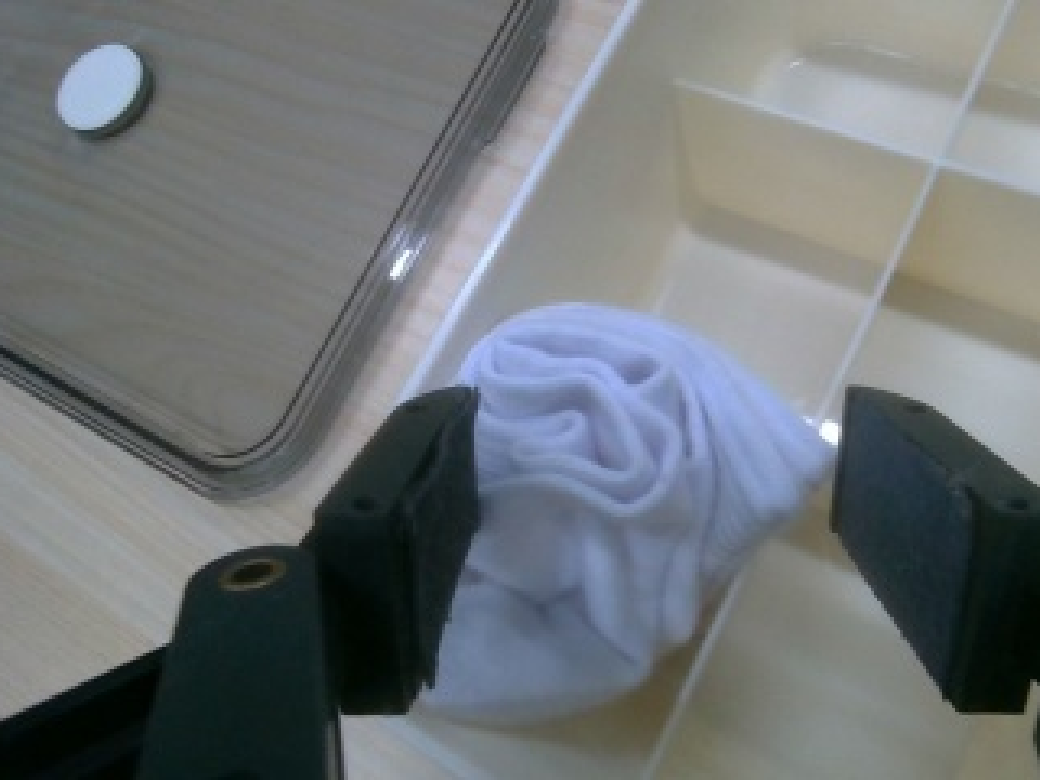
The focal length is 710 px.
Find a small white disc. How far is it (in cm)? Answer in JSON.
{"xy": [105, 89], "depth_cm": 25.3}
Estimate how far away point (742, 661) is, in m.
0.161
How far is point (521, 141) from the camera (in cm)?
21.2
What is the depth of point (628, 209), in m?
0.163
